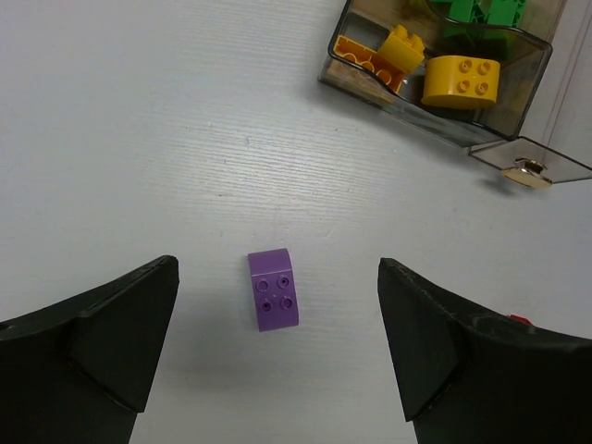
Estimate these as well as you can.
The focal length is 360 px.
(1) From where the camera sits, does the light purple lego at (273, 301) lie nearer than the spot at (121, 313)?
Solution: No.
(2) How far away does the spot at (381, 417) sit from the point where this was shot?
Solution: Approximately 323 millimeters.
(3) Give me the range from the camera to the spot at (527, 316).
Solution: Approximately 345 millimeters.
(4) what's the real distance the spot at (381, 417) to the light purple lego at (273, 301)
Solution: Approximately 158 millimeters.
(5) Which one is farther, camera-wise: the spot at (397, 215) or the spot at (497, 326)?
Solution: The spot at (397, 215).
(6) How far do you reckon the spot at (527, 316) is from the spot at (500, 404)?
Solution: Approximately 345 millimeters.
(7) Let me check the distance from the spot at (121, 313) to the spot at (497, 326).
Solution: Approximately 95 millimeters.
